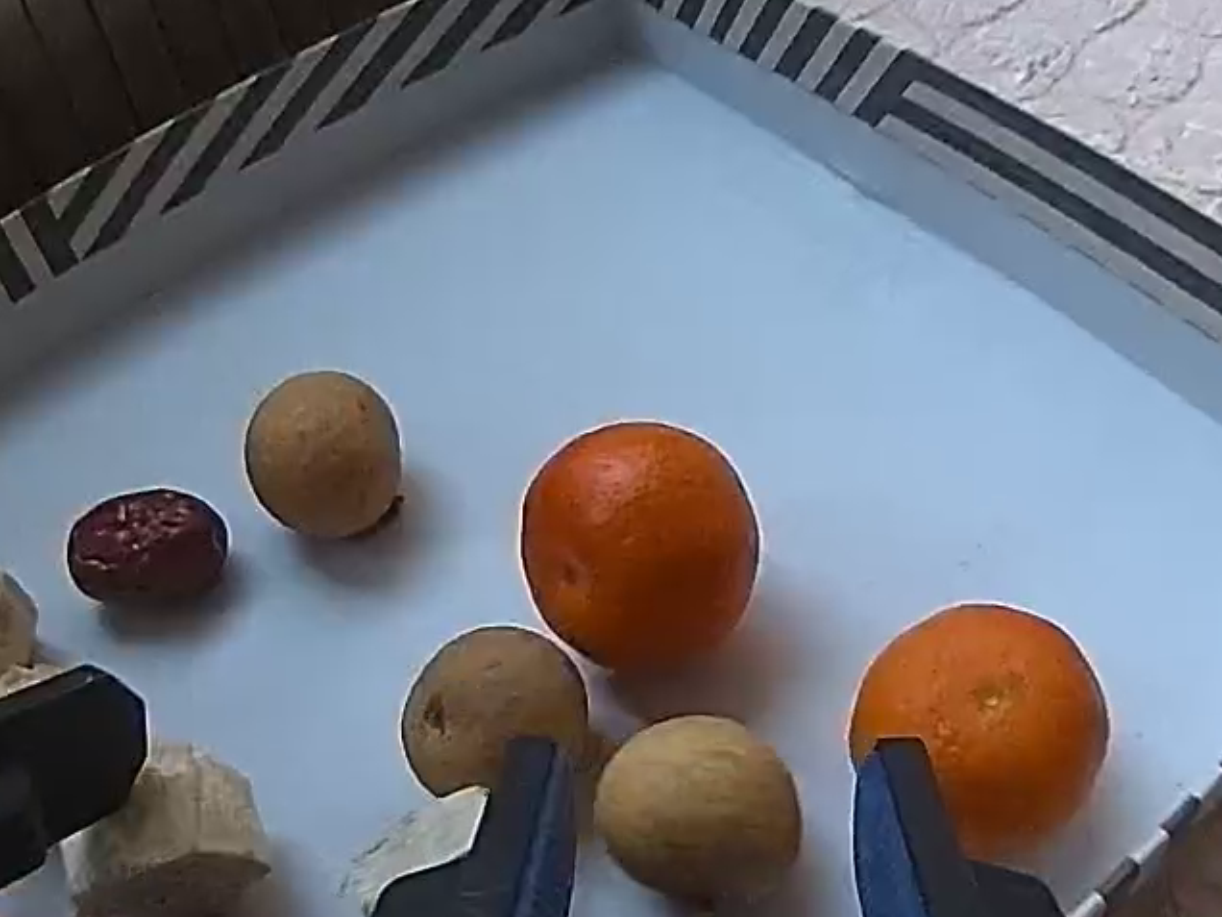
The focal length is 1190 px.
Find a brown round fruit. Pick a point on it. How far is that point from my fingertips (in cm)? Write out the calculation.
Where the fingertips would meet: pixel (701, 804), depth ≈ 12.9 cm
Brown round fruit: pixel (696, 810), depth ≈ 13.2 cm
Ahead = object depth - fingertip depth = 13.2 - 12.9 = 0.3 cm
Right of the fingertips ≈ -0.1 cm
Down from the fingertips ≈ 0.1 cm
Distance = √(ahead² + right² + down²) = √(0.3² + (-0.1)² + 0.1²) = 0.3 cm
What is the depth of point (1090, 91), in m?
0.265
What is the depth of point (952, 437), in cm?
19.5
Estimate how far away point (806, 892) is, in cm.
14.8
